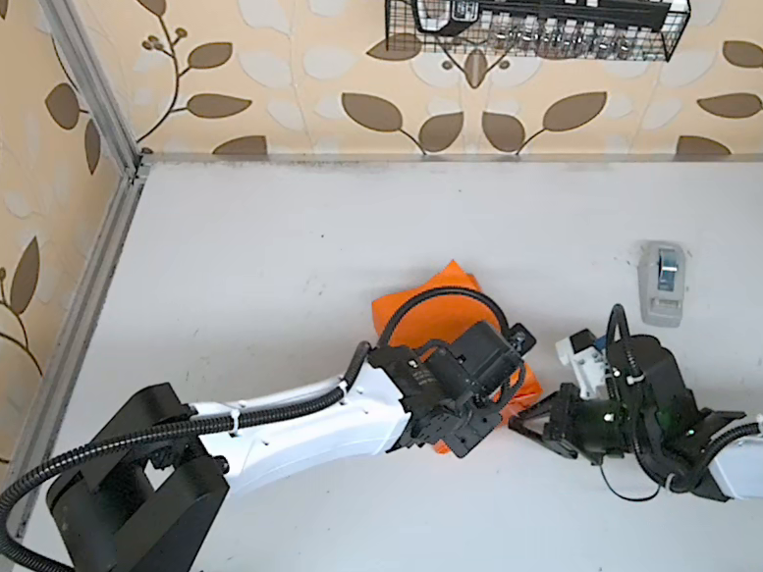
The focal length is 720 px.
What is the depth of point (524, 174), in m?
1.23
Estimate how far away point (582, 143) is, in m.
1.24
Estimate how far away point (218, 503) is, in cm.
44.0
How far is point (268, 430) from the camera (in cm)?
50.2
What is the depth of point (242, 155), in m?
1.25
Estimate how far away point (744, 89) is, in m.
1.15
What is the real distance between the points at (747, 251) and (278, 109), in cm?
77.3
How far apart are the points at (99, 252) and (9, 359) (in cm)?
26.1
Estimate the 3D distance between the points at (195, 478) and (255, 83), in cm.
81.2
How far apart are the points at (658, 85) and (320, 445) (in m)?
0.85
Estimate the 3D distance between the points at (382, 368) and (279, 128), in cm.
69.8
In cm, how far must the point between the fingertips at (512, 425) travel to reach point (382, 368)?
32.4
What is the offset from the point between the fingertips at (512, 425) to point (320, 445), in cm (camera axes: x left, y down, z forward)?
18.1, -7.9, -35.0
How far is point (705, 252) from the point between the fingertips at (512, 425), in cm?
44.1
